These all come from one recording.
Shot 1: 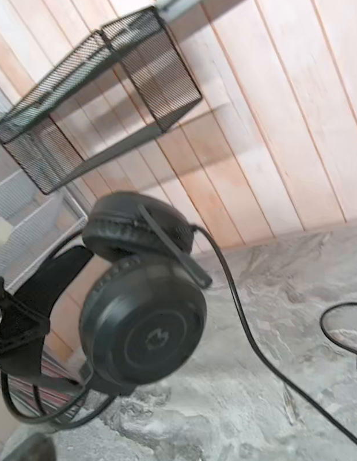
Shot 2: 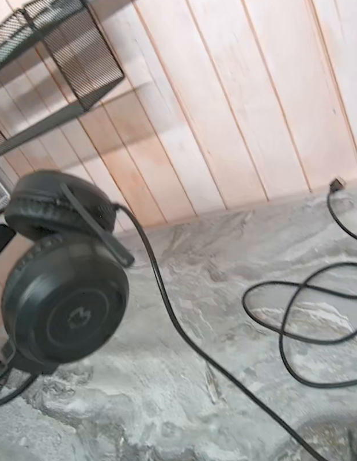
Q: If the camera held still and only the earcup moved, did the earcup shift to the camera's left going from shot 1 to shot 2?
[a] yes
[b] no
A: [a] yes
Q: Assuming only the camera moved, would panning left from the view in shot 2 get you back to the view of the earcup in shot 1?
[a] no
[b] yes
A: [b] yes
